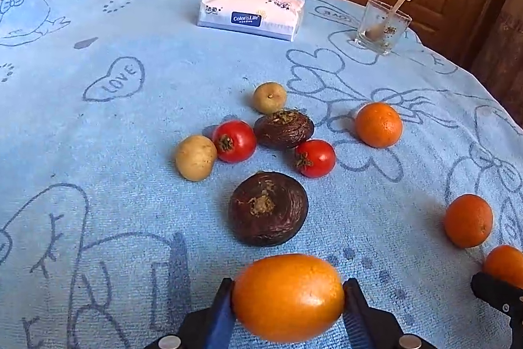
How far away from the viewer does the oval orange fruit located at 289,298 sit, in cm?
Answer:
9.8 centimeters.
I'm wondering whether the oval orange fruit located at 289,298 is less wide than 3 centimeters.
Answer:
No.
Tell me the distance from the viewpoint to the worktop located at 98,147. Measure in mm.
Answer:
175 millimeters.
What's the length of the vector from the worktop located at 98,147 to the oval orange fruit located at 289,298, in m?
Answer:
0.171 meters.
